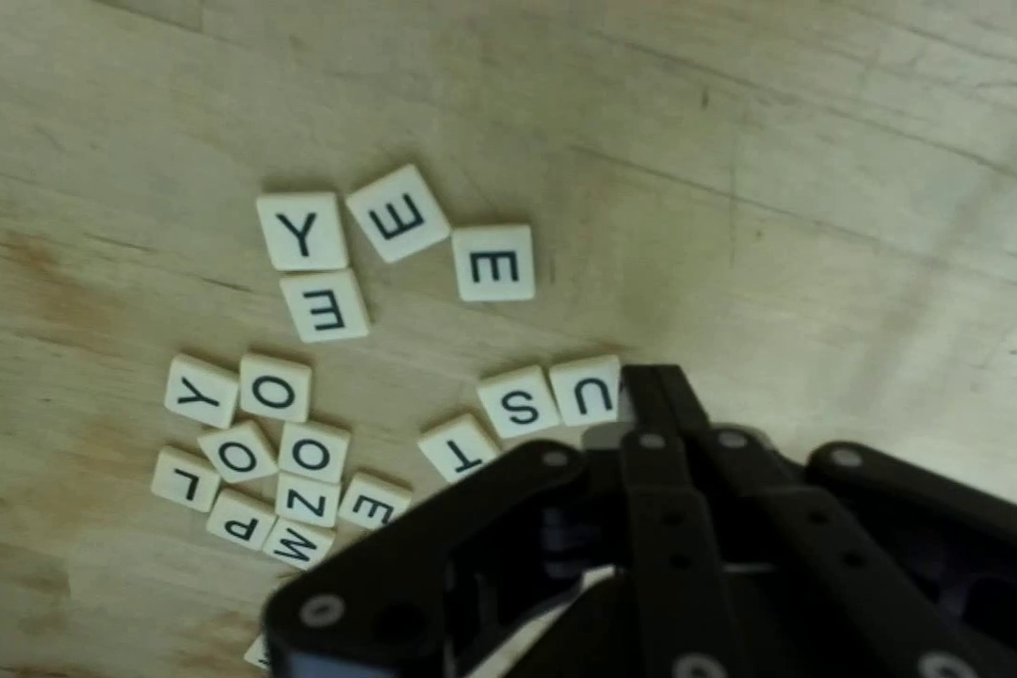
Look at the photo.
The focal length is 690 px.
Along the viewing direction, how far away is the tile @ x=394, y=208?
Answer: 16.0 cm
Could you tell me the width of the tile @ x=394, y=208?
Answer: 1.9 cm
